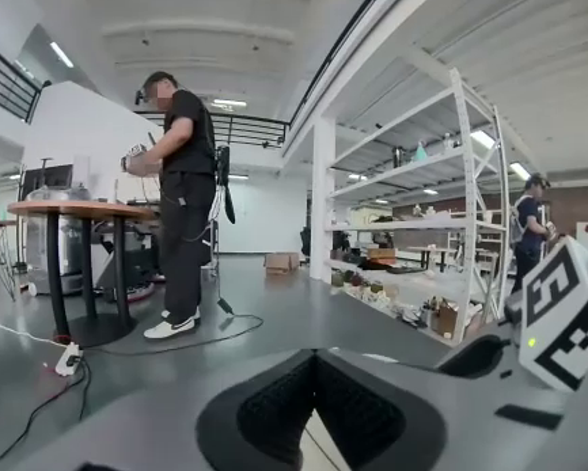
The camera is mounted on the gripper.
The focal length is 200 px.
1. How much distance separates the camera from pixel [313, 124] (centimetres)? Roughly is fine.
301 centimetres
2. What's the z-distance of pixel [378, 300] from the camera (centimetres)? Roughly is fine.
200 centimetres
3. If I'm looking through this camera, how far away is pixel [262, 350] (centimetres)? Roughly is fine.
100 centimetres
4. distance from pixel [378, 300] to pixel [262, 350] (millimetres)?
1467 millimetres
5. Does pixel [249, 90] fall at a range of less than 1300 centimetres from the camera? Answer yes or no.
yes
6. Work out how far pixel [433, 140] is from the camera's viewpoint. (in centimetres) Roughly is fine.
159 centimetres
